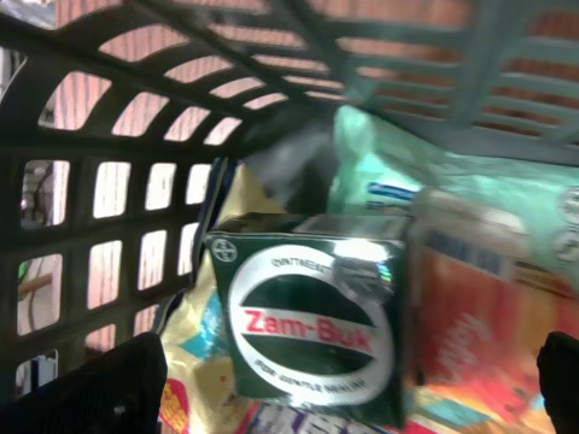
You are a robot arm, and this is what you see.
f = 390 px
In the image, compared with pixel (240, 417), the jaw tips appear higher.
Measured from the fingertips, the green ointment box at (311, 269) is 2.9 cm away.
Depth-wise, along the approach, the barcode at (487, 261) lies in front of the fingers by 3.8 cm.
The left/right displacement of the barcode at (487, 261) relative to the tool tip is 4.7 cm to the right.
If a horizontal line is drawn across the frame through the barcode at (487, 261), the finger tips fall below it.
